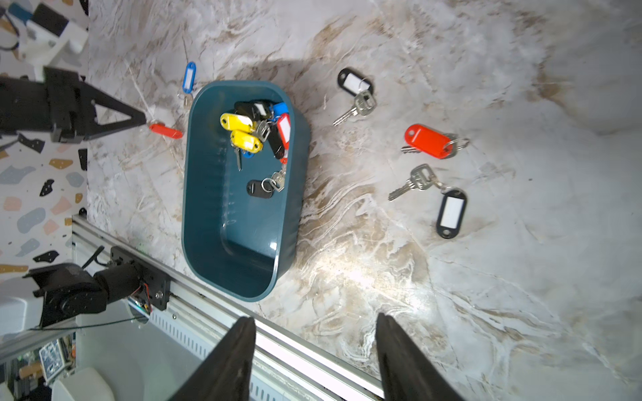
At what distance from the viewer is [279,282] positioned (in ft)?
1.094

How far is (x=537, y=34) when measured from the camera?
20.0 cm

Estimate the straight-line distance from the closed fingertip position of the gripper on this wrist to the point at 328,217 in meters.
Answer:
0.202

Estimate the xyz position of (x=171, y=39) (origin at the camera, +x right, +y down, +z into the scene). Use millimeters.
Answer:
(-256, -264, 398)

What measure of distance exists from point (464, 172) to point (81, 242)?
2.809 feet

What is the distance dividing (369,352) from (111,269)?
1.640ft

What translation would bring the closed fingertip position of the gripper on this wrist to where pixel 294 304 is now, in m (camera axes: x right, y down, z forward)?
(-0.032, 0.091, 0.230)

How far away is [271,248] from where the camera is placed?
0.333m

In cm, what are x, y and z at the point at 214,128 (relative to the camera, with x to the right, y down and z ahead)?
(-14.7, -9.6, 32.4)

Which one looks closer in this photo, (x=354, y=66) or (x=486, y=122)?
(x=486, y=122)

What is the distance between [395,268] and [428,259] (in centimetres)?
3.8

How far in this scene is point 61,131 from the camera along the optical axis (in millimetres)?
262

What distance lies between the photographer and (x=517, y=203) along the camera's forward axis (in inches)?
8.39

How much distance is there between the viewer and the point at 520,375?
0.724 ft

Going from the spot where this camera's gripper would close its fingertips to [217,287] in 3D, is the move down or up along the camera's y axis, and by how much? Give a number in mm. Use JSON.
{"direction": "down", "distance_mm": 57}

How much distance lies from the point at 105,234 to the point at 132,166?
0.644ft

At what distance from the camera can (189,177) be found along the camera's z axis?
30.9 cm

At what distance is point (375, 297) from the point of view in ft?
0.903

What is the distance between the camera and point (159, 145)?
1.413 ft

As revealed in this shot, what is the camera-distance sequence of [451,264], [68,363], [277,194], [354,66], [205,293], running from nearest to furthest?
[451,264] < [354,66] < [277,194] < [205,293] < [68,363]

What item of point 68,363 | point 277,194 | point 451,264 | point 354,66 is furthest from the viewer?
point 68,363

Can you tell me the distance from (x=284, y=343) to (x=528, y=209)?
33.7cm

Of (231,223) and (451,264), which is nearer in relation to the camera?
(451,264)

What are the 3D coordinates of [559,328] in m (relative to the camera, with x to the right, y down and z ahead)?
(0.223, 0.110, 0.206)

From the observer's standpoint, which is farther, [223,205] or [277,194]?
[223,205]

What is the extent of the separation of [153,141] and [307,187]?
0.344m

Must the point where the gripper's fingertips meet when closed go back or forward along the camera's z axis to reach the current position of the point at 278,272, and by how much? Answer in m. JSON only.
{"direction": "forward", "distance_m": 0.164}
